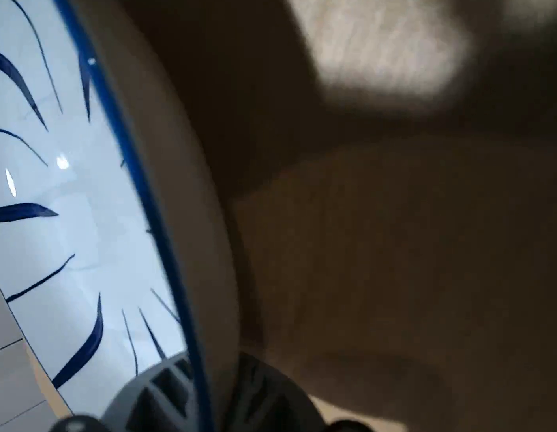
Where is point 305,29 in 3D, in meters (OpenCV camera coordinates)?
(0.005, -0.034, 0.071)

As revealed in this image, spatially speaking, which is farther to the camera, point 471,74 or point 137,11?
point 137,11

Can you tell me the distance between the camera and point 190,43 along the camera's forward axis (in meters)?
0.090

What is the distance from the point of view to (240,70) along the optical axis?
0.274 ft

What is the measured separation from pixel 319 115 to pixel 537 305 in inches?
1.94

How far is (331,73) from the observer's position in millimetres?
71

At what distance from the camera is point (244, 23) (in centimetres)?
7.8

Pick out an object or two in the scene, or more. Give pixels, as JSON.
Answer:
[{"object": "plate", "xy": [42, 163]}]

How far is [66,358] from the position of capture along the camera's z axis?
187 millimetres

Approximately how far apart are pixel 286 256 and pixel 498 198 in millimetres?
48

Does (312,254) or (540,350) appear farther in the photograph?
(312,254)

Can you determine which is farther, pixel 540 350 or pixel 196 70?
pixel 196 70

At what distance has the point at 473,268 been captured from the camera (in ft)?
0.219

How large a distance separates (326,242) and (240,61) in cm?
4.3

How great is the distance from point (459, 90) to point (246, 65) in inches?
1.67

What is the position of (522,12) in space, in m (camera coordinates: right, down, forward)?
(0.034, -0.028, 0.051)

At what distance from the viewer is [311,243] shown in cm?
8.8

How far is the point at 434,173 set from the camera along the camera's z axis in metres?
0.066
